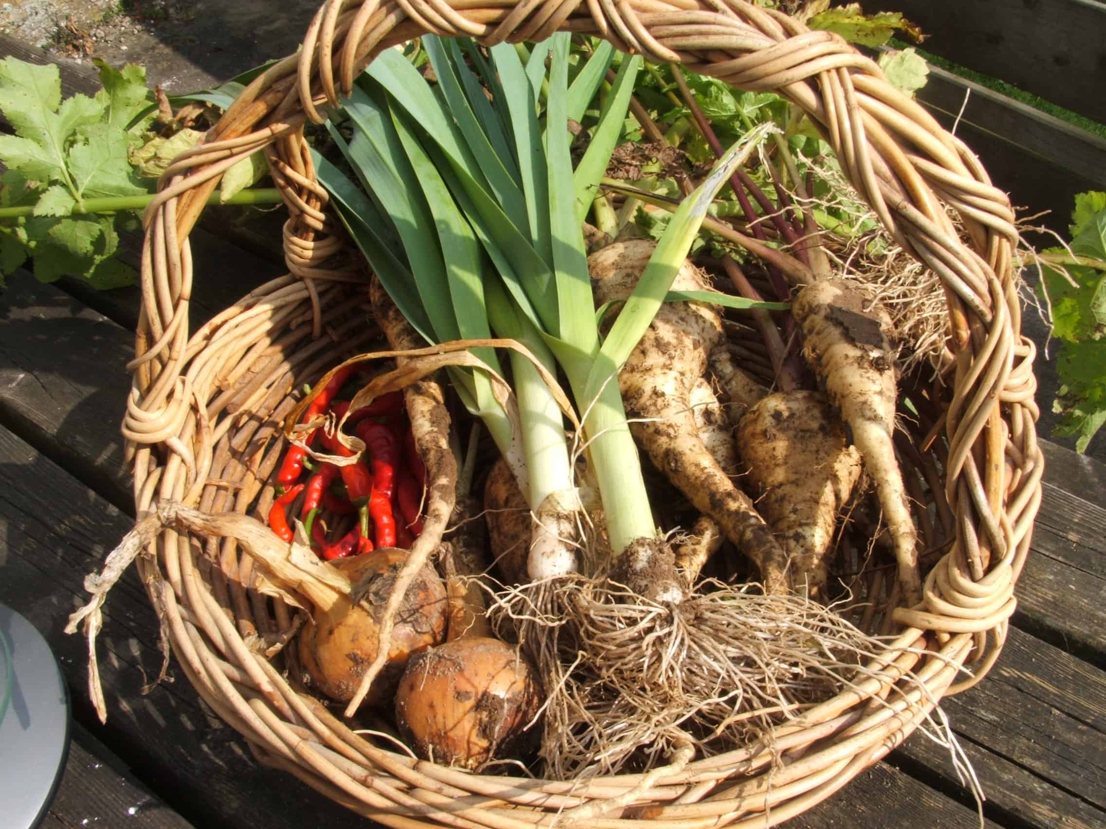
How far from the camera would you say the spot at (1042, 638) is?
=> 0.598 m
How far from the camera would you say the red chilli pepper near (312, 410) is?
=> 0.654 m
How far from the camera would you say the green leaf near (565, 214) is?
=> 0.616 m
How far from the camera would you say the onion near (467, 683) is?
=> 0.517 m
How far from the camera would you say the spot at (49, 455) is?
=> 0.673 m
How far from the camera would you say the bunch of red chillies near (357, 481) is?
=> 0.663 m
